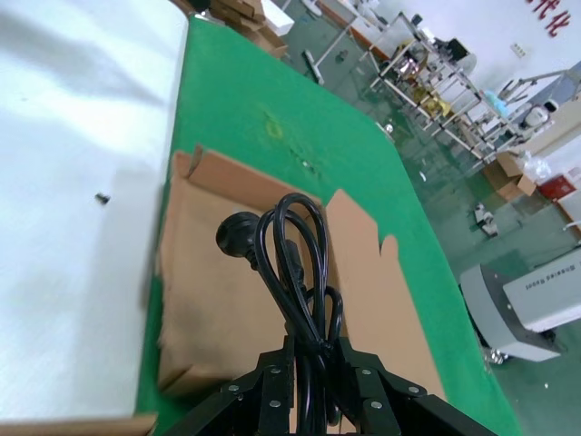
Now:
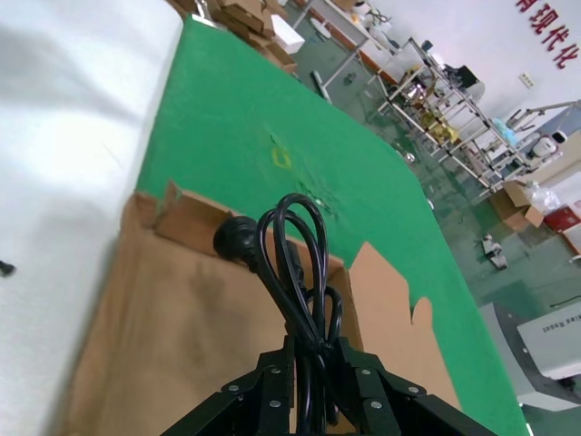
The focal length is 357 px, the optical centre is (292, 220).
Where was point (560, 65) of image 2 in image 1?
[552, 33]
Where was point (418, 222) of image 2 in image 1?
[393, 181]
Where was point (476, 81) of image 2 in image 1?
[466, 53]
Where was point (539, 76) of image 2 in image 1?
[531, 45]
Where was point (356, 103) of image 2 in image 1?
[348, 80]
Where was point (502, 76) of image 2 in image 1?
[493, 47]
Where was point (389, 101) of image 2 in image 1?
[381, 77]
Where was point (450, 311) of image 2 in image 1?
[416, 249]
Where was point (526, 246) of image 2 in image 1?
[521, 216]
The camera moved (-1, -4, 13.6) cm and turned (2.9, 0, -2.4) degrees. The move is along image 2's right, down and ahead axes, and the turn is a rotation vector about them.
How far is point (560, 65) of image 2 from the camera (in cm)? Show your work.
In image 1: (552, 33)
Lens distortion: small
Corrected for the turn = (552, 33) rotated by (-2.9, 0, 2.4) degrees = (553, 66)
Parallax in x = 553 - 560 = -7 px, too small to triangulate
Estimated depth ≈ 493.3 cm
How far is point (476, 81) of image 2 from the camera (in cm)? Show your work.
In image 1: (466, 53)
Lens distortion: small
Corrected for the turn = (466, 53) rotated by (-2.9, 0, 2.4) degrees = (469, 82)
Parallax in x = 469 - 476 = -7 px, too small to triangulate
Estimated depth ≈ 420.3 cm
